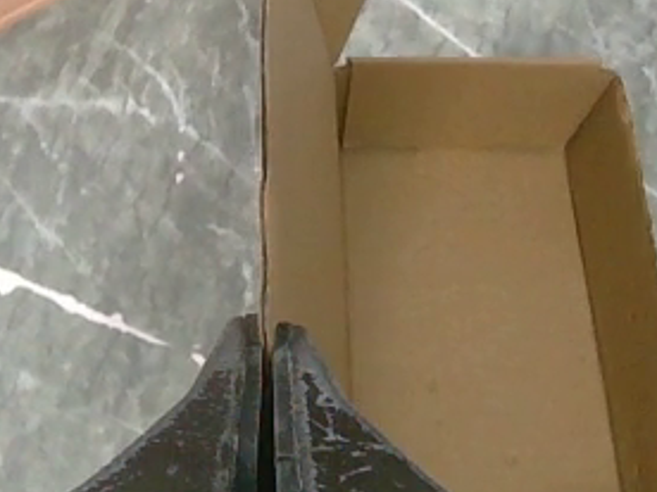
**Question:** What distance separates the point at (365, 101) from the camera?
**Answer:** About 34.7 cm.

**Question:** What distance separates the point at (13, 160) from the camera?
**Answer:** About 43.1 cm.

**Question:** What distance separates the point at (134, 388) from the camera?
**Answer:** About 38.0 cm.

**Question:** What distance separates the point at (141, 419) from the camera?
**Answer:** About 37.4 cm.

